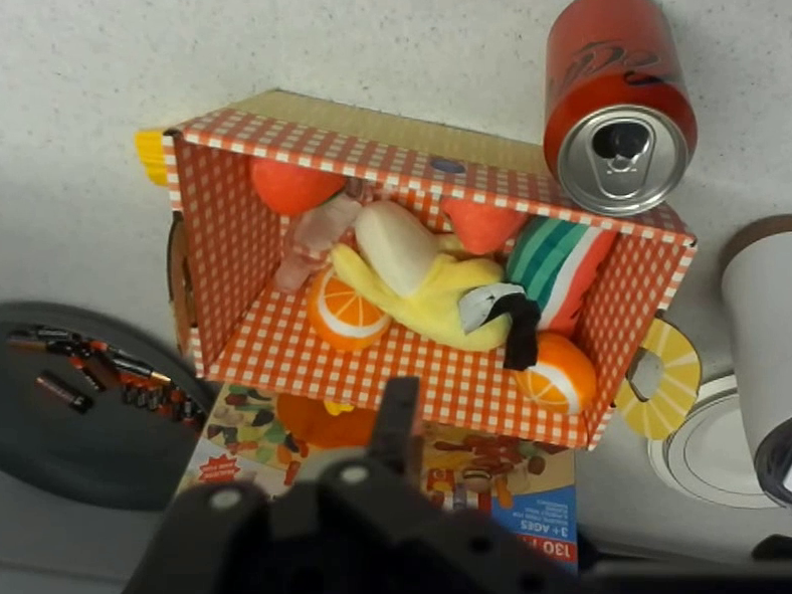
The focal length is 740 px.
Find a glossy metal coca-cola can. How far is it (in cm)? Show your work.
Location: (618, 86)
Edge pixels: (545, 103), (688, 103)
Span in pixels = 688 − 545 = 143 px
Real span ≈ 6.0 cm
Distance from the camera = focal length × real span ÷ span in pixels = 740 × 6.0 ÷ 143 = 31.0 cm
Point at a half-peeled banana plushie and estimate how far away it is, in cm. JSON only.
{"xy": [440, 299], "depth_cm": 45.0}
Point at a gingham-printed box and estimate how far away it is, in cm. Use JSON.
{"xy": [219, 217], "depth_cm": 41.1}
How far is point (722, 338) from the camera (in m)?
0.526
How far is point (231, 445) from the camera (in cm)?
53.7
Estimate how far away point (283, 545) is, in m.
0.111
